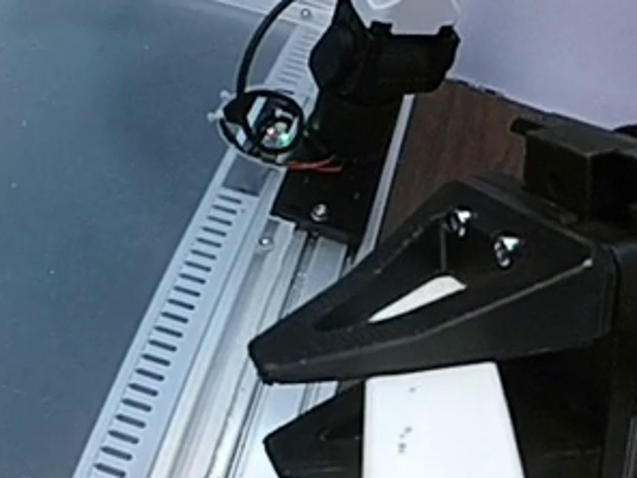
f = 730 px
point <188, 306> vs point <341, 414> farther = point <188, 306>
estimated depth of point <54, 377> = 16.2 inches
extra depth of point <132, 160> over point <186, 375> = 4.3 inches
